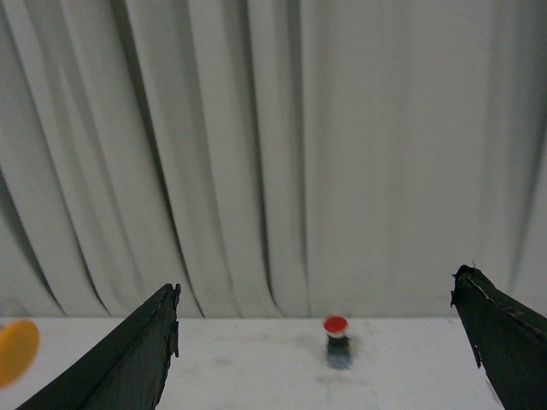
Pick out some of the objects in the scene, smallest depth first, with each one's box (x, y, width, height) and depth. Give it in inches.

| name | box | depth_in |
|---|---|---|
| small jar with red lid | [323, 316, 28, 53] | 20.7 |
| white curtain | [0, 0, 547, 317] | 21.8 |

